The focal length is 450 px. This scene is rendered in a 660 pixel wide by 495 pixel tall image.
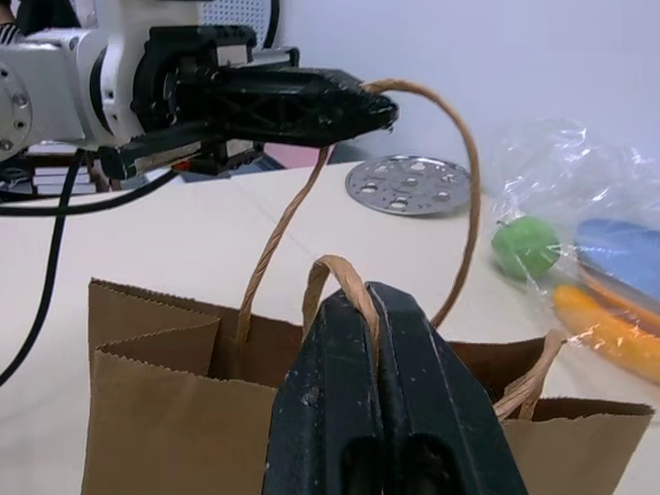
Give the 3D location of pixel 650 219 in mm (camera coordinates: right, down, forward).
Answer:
(359, -31, 505)

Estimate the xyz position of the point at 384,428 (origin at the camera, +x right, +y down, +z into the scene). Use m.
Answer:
(0.008, 0.026, 0.063)

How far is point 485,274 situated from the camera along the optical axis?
542 mm

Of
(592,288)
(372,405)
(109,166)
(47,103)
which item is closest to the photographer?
(372,405)

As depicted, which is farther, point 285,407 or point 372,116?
point 372,116

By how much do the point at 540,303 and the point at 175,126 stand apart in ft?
1.428

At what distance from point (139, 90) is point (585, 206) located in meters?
0.514

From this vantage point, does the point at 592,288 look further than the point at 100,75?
Yes

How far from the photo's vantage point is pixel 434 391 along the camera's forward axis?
64 mm

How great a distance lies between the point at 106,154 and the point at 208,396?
0.089 metres

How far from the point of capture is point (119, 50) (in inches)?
7.14

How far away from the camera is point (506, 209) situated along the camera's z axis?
0.556m

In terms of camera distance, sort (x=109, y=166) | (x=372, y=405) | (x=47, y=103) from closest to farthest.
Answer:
1. (x=372, y=405)
2. (x=109, y=166)
3. (x=47, y=103)

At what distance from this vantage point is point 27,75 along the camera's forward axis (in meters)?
0.201

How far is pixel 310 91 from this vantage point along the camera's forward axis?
159 millimetres

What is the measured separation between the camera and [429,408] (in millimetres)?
61

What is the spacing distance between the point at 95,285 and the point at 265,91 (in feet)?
0.333

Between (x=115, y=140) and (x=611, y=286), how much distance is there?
453mm

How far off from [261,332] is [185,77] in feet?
0.355

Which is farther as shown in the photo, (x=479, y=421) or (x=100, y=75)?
(x=100, y=75)

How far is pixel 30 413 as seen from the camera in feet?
0.993

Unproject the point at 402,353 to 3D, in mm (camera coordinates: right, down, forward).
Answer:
(11, 16, 69)

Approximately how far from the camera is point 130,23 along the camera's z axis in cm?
17.9
